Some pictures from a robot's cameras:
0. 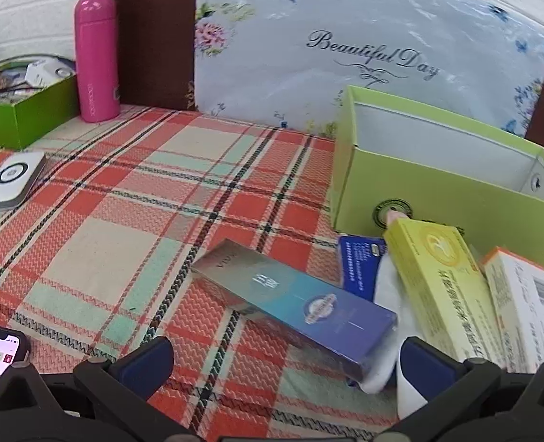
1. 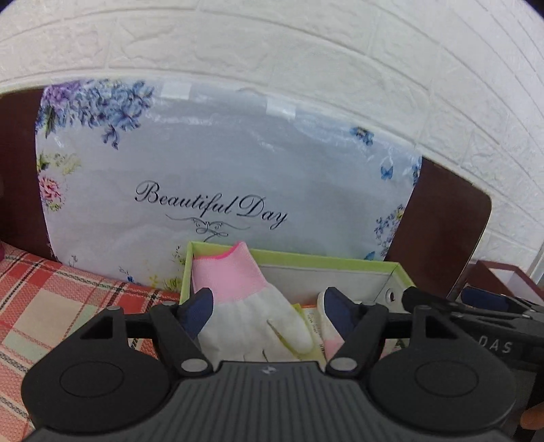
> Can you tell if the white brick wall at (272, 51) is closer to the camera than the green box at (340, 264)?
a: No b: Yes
b
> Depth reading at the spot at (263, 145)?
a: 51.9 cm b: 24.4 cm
b
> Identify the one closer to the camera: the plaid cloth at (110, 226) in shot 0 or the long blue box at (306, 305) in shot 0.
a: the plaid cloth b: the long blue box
b
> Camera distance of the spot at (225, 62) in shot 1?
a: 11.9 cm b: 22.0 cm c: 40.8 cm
b
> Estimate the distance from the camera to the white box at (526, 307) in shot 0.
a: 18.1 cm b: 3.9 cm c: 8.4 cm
a
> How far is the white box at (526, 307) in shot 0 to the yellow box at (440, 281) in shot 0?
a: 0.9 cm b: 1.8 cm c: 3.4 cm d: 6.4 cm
d
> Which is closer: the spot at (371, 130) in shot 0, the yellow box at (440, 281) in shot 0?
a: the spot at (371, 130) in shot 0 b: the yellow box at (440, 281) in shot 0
b
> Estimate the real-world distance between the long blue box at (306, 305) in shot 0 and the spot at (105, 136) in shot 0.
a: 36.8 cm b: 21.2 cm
a
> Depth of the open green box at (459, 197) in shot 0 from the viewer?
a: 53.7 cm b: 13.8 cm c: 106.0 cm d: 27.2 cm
d
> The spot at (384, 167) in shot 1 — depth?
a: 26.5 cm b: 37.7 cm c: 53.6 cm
a
